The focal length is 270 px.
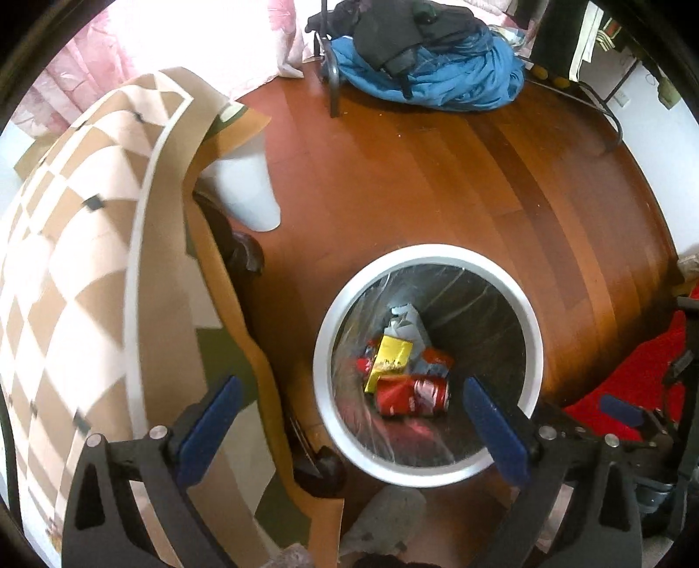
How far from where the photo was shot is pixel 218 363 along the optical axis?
0.577ft

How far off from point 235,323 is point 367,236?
357mm

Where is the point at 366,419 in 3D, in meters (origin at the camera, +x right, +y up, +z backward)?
(0.018, -0.149, -0.301)

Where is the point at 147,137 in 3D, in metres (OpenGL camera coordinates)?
(-0.167, 0.131, -0.142)

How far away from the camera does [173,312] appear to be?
0.418 feet

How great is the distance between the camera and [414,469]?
0.218 meters

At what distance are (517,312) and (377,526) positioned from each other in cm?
43.9

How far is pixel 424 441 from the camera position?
280mm

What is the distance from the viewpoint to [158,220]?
0.142 metres

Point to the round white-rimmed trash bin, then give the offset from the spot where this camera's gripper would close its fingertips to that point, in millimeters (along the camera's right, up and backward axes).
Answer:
(426,258), offset (73, 72, -124)

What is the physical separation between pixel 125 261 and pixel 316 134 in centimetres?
62.5

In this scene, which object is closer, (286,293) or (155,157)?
(155,157)

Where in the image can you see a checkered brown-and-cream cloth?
(88, 245)

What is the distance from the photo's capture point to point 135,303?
102mm

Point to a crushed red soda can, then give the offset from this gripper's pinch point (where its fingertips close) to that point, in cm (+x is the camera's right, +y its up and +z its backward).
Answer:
(413, 396), offset (8.8, -10.7, -22.7)

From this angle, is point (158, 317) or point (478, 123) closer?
point (158, 317)

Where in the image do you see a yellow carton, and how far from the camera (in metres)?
[389, 356], 0.410 metres

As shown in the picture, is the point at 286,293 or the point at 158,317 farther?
the point at 286,293

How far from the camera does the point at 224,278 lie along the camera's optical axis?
263 millimetres

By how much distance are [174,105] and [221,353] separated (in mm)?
251

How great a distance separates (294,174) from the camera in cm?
56.3
